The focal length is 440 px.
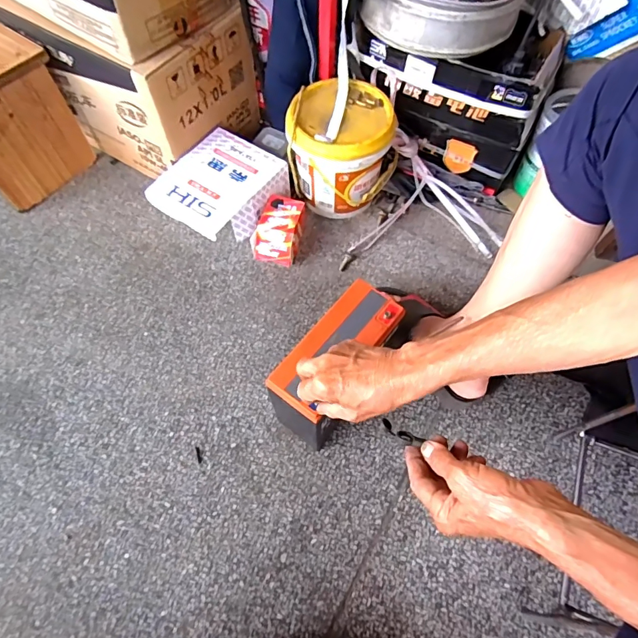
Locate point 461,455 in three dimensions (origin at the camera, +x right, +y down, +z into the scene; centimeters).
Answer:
(13.1, 12.5, 39.7)

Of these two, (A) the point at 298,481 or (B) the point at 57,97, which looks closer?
(A) the point at 298,481

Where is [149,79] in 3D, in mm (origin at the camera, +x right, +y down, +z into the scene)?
(-243, -345, 662)

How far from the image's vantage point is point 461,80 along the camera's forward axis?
2.339ft

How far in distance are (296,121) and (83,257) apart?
43.5 centimetres

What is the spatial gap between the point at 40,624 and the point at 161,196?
61.5 centimetres

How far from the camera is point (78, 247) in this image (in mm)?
803

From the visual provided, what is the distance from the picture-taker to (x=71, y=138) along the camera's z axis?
84.8cm

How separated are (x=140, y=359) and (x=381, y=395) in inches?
17.69

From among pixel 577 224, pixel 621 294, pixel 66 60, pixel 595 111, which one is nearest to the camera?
pixel 621 294

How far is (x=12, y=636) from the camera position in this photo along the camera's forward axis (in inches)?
20.79

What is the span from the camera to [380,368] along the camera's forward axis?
0.406 meters

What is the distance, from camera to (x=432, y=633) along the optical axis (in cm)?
52.2

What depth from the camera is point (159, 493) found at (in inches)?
23.81

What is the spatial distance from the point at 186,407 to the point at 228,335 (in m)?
0.130

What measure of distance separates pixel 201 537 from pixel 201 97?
68.1cm

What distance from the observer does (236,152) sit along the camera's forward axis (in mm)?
787

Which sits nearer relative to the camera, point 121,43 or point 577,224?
point 577,224

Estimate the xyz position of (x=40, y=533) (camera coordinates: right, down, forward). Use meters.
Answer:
(-0.362, 0.280, 0.582)

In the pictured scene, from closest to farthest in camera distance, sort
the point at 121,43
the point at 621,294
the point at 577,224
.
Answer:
the point at 621,294 < the point at 577,224 < the point at 121,43

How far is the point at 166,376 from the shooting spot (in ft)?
2.260

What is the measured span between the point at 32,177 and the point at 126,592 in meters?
0.705
